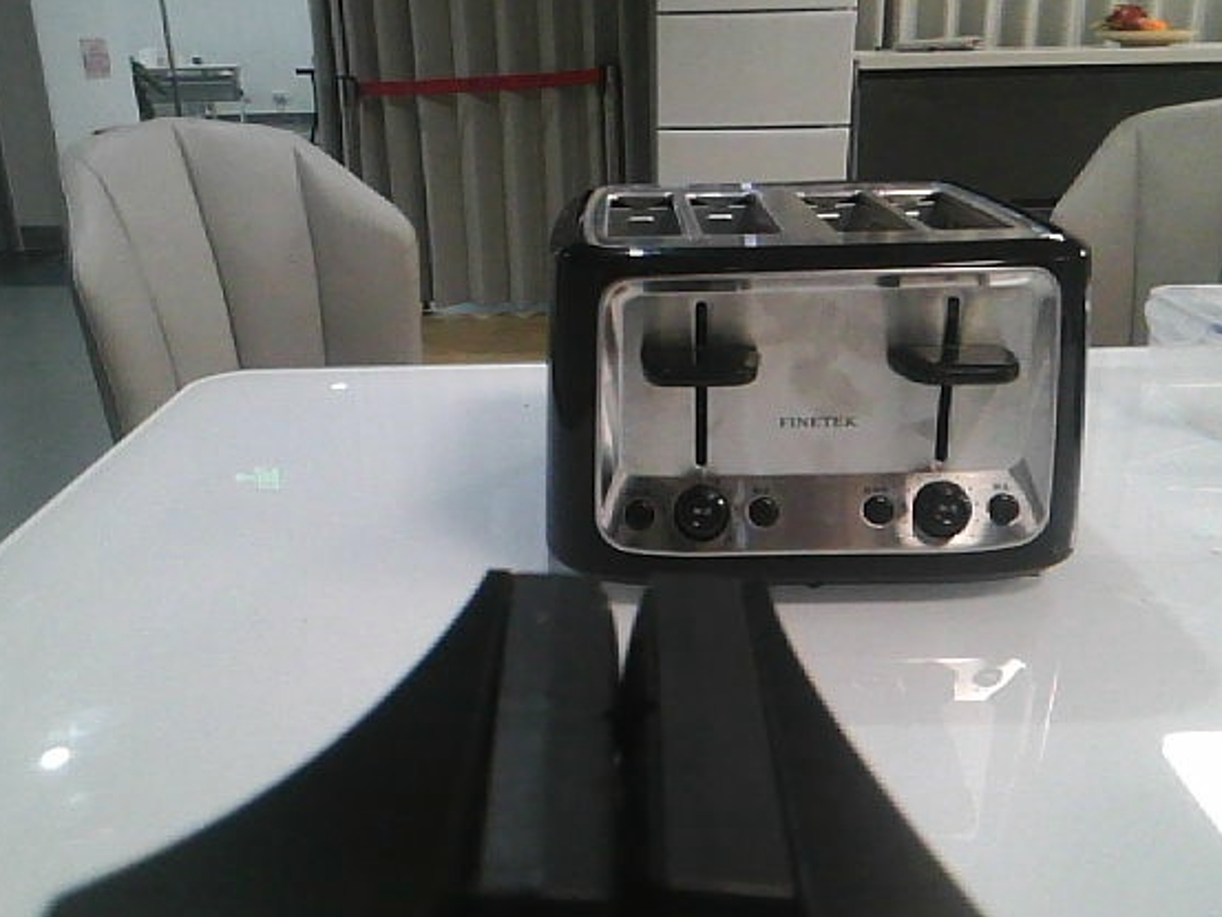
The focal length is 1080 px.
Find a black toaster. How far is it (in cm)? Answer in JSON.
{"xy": [818, 381], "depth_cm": 50.7}
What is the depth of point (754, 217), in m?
0.61
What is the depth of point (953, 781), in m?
0.40
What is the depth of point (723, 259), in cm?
48.9
